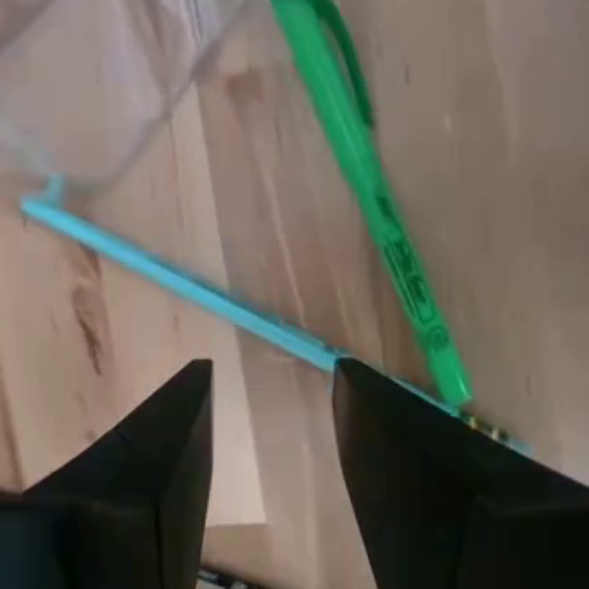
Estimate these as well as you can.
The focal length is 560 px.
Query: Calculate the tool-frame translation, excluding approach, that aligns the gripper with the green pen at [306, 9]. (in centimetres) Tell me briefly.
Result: Go 1.3 cm right and 7.5 cm up.
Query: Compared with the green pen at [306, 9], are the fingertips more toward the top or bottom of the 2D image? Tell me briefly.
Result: The fingertips are nearer the bottom of the 2D image than the green pen at [306, 9].
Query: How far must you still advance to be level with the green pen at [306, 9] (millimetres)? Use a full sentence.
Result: In the pointing direction, the distance still to close between the jaws and the green pen at [306, 9] is 91 mm.
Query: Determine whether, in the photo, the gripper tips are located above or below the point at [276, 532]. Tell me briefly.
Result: The gripper tips appear above the point at [276, 532] in the photo.
